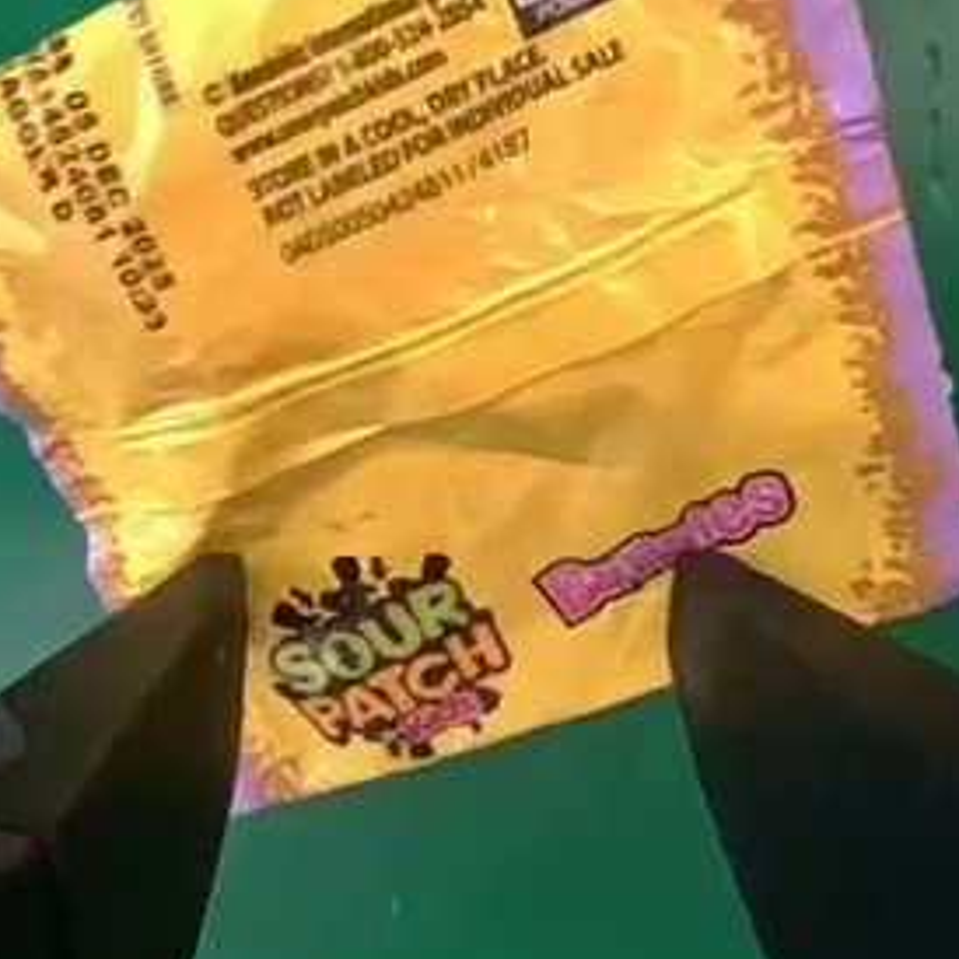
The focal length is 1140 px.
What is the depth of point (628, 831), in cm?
11.5
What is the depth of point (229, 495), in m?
0.10
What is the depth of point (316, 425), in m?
0.10
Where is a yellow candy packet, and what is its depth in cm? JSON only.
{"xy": [407, 250], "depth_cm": 9.1}
